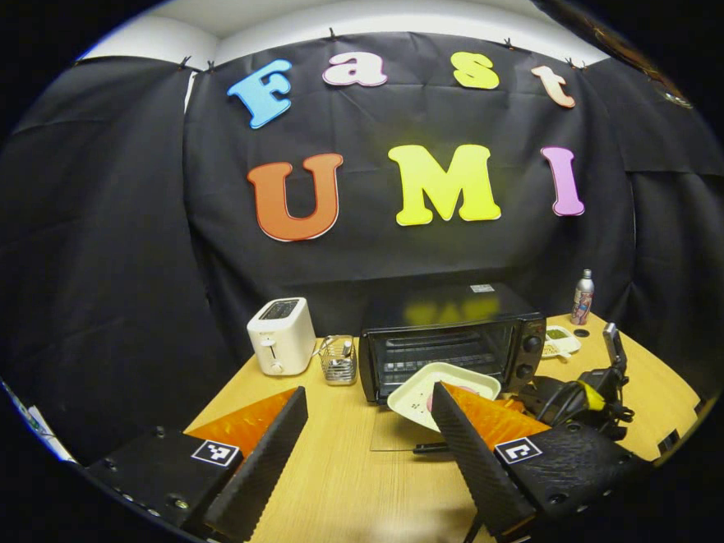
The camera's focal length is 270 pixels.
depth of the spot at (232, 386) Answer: 0.505 metres
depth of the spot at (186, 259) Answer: 0.680 metres
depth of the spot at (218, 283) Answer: 0.789 metres
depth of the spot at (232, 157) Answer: 0.710 metres
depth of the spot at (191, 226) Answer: 0.719 metres
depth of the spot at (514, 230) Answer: 0.725 metres
